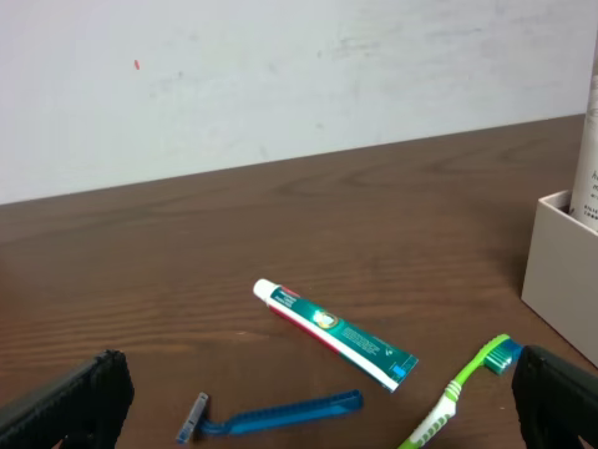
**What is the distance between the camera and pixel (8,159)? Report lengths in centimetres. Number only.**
61.4

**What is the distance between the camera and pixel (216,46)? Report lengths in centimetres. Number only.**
53.3

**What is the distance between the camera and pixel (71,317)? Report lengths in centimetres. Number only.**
39.0

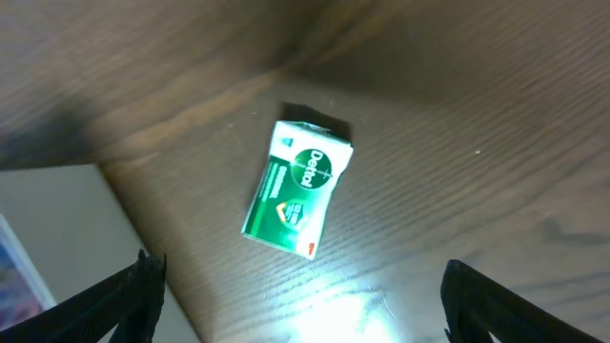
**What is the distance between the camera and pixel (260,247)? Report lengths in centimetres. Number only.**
25.0

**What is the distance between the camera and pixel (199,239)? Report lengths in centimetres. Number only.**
25.5

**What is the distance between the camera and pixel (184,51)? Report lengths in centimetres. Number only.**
24.5

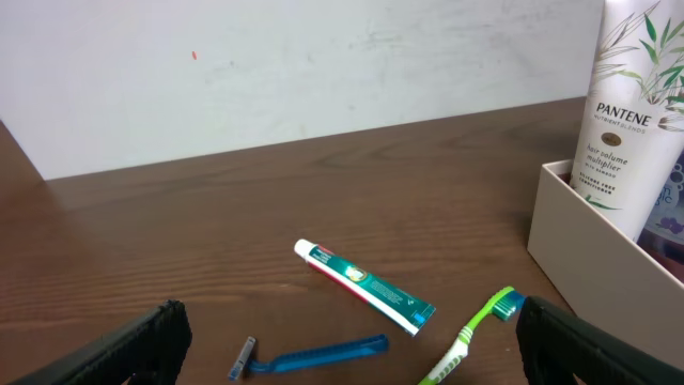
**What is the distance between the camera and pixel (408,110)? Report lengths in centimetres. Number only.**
60.0

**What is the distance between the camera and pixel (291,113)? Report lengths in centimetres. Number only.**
59.3

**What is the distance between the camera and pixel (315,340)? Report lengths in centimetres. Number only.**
27.8

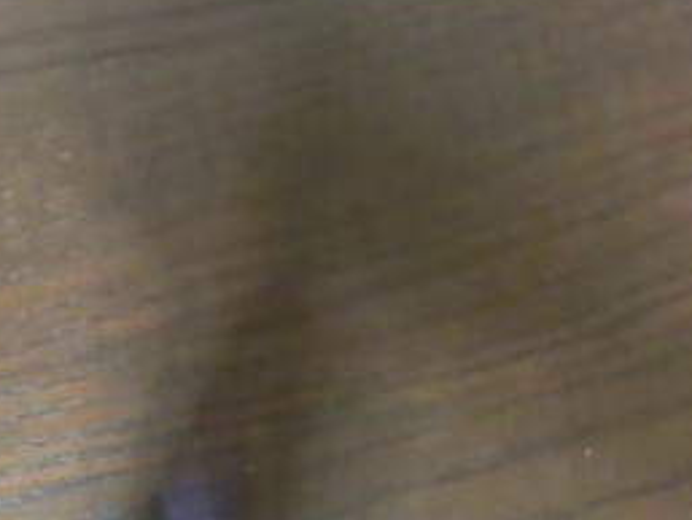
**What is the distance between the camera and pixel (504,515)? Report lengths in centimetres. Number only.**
23.3

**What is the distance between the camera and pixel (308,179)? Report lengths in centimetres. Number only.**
24.6

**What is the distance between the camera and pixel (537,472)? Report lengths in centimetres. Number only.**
23.7

